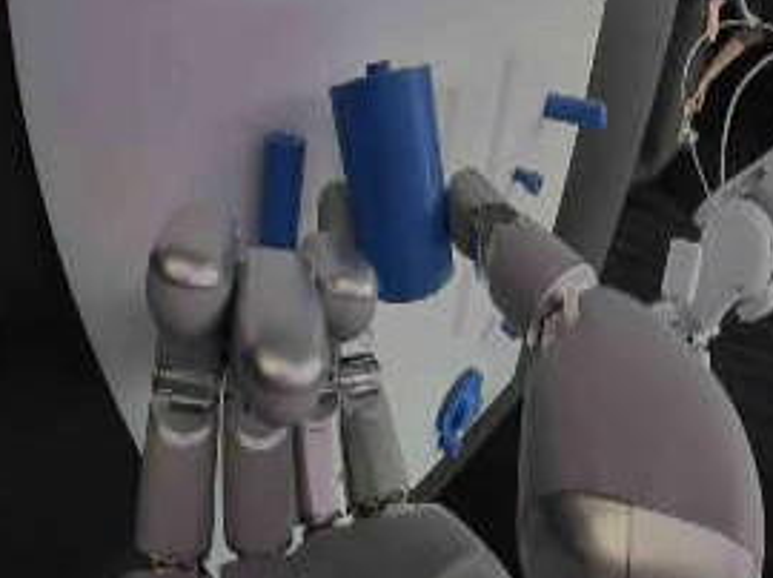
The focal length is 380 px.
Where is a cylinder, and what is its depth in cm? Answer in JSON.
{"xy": [387, 118], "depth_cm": 10.4}
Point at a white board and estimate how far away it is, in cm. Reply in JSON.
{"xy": [173, 1], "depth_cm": 8.7}
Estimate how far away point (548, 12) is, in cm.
22.1
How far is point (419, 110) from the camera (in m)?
0.11
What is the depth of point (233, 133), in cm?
11.8
